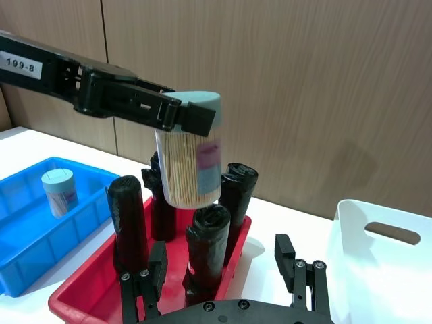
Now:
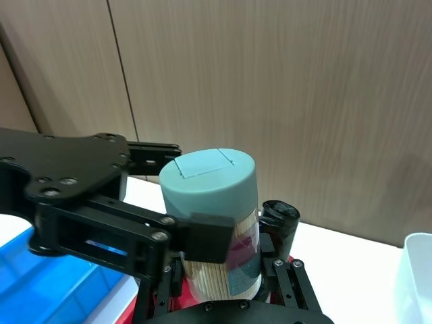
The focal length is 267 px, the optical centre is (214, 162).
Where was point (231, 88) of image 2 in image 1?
[208, 70]
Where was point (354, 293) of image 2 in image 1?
[297, 252]
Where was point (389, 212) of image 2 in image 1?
[331, 190]
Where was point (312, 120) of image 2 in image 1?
[275, 105]
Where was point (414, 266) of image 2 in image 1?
[343, 228]
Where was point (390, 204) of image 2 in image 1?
[332, 183]
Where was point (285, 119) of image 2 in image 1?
[253, 103]
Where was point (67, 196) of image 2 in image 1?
[109, 76]
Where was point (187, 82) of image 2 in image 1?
[169, 61]
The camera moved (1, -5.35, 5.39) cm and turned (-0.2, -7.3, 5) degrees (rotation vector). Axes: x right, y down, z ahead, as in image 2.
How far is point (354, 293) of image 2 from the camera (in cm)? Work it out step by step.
Same point in image 1: (297, 252)
Lens distortion: small
Without the rotation = (297, 252) rotated by (0.2, 7.3, -5) degrees = (344, 246)
Disparity in y = 246 − 293 = -47 px
Pixels from centre = 246 − 162 = 84 px
Depth = (focal length × move down − pixels from centre × move ahead) / disparity = (267 × (-5.35) − 84 × 5.39) / (-47) = (-1428.45 − 452.76) / (-47) = -1881.21 / (-47) = 40.0 cm
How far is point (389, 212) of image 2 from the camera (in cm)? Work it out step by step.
Same point in image 1: (331, 190)
Lens distortion: small
Without the rotation = (331, 190) rotated by (0.2, 7.3, -5) degrees = (376, 178)
Disparity in y = 178 − 212 = -34 px
Pixels from centre = 178 − 162 = 16 px
Depth = (focal length × move down − pixels from centre × move ahead) / disparity = (267 × (-5.35) − 16 × 5.39) / (-34) = (-1428.45 − 86.24) / (-34) = -1514.69 / (-34) = 44.5 cm
